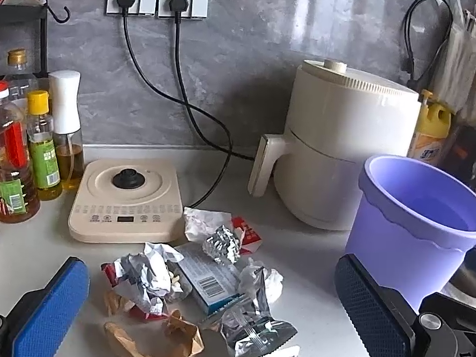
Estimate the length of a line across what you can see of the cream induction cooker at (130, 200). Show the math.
True span: about 17.1 cm
Edge pixels: (73, 201), (181, 200)
Apparent span = sqrt((181 - 73)^2 + (201 - 200)^2) = 108 px
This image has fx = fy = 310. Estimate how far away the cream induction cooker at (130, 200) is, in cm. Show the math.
Depth = focal length * true span / apparent span = 310 * 17.1 / 108 = 49.1 cm
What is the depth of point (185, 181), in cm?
58.5
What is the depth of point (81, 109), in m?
0.536
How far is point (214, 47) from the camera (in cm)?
52.8
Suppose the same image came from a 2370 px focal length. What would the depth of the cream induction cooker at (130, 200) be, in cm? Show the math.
Depth = focal length * true span / apparent span = 2370 * 17.1 / 108 = 375.2 cm
